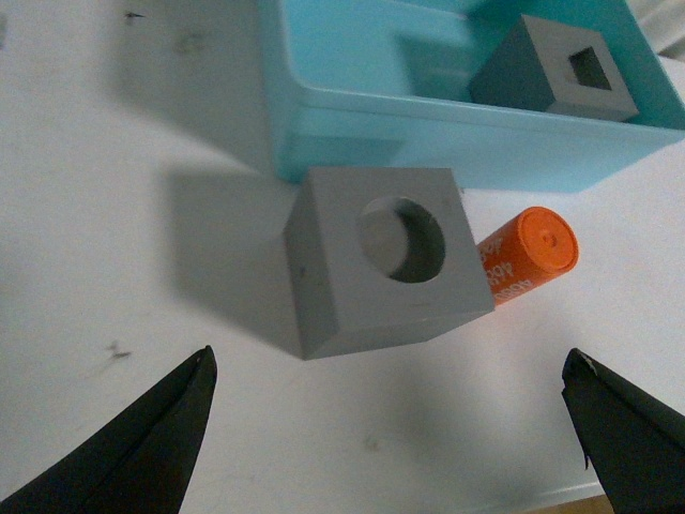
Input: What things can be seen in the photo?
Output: Two grey blocks with holes, a blue bin, an orange cylinder, gripper fingers
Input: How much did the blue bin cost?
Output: Can't tell from the photo
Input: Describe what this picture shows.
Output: A grey block with a round hole sits between two dark gripper fingers on a white surface, beside an orange cylinder and a light blue bin holding another grey block.
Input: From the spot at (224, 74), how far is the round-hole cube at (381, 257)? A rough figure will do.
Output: 8 inches
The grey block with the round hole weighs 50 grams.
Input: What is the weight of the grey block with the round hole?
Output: The grey block with the round hole weighs 50 grams.
